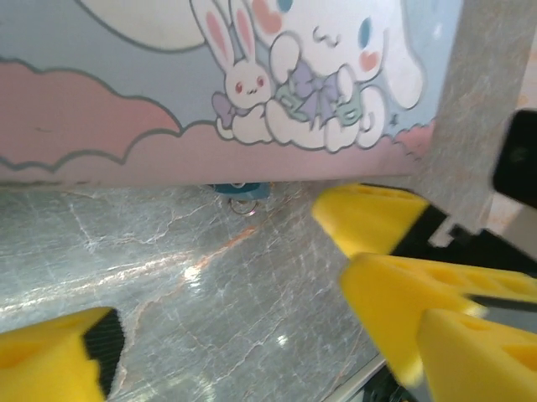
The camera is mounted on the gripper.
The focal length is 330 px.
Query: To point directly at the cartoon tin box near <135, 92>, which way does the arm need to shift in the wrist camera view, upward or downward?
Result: Up
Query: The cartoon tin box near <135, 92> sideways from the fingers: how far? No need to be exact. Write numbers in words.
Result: Left one inch
